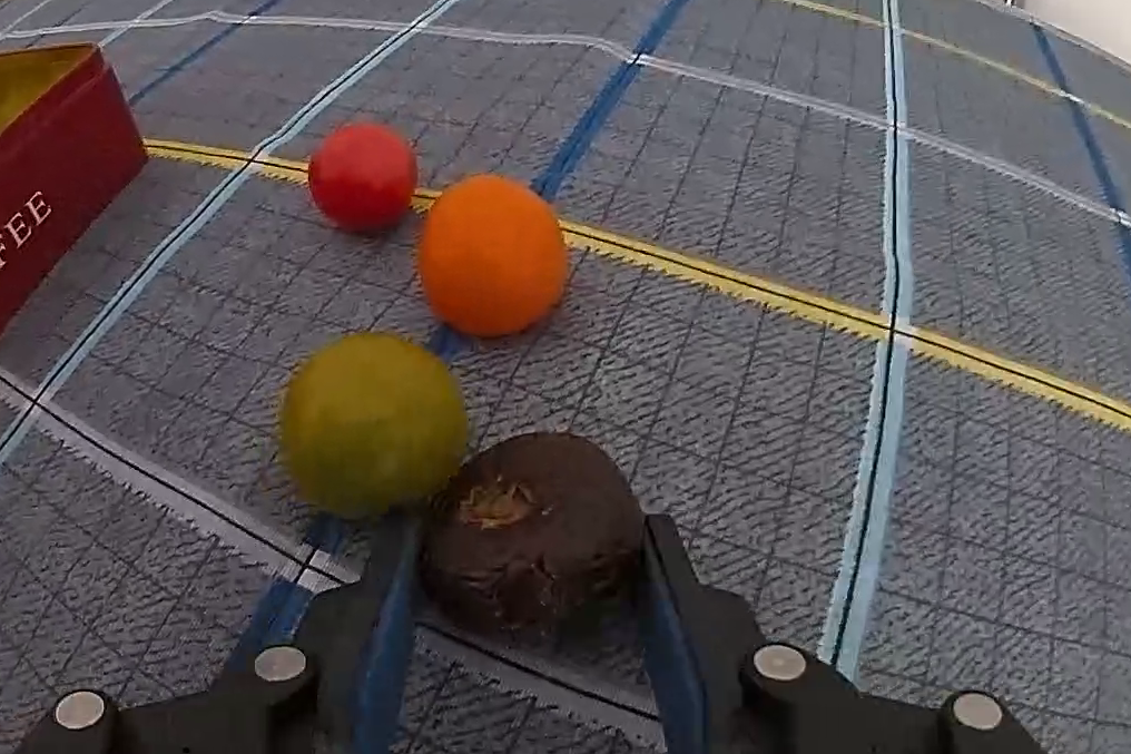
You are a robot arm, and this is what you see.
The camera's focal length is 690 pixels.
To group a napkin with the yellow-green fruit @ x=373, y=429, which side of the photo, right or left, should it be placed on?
left

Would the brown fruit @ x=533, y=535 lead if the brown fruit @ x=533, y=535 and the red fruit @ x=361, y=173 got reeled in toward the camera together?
yes

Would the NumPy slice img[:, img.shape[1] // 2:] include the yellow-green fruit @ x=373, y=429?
no

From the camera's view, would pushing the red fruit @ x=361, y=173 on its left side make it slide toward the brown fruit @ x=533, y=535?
yes

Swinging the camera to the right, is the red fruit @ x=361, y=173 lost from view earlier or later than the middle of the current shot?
earlier

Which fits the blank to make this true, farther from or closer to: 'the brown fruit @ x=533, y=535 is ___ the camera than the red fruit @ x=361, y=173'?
closer to

